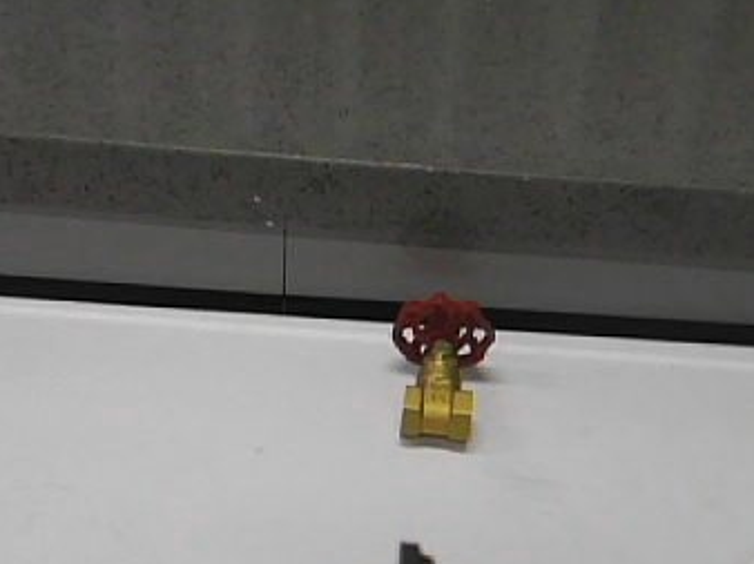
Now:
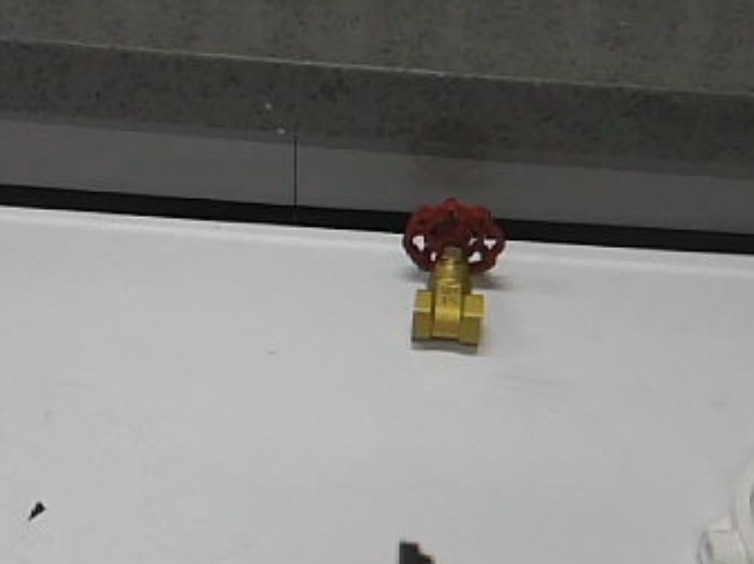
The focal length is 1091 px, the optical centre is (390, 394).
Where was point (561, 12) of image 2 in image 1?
[548, 105]
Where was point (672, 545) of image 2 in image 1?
out of view
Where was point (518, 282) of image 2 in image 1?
[508, 374]
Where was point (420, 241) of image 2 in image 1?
[409, 334]
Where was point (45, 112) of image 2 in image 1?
[32, 204]
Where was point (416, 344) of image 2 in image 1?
[405, 441]
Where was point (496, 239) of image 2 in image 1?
[486, 331]
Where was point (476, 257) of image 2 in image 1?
[465, 350]
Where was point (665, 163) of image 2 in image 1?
[654, 255]
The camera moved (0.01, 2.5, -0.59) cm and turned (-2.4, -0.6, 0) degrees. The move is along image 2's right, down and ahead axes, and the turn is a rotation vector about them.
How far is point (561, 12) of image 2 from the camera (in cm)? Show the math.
Match in image 1: (548, 105)
Lens distortion: small
Corrected for the turn = (548, 105) rotated by (2.4, 0.6, 0) degrees = (562, 55)
Disparity in y = 55 - 12 = 43 px
Pixels from centre = 55 - 394 = -339 px
Depth = (focal length * move down - pixels from centre * move ahead) / disparity = (1091 * 2.5 - (-339) * (-0.59)) / 43 = (2727.5 - 200.01) / 43 = 2527.49 / 43 = 58.8 cm
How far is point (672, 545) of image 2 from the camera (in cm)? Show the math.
Match in image 1: out of view, so can't triangulate
Depth by eye ~ 44.6 cm
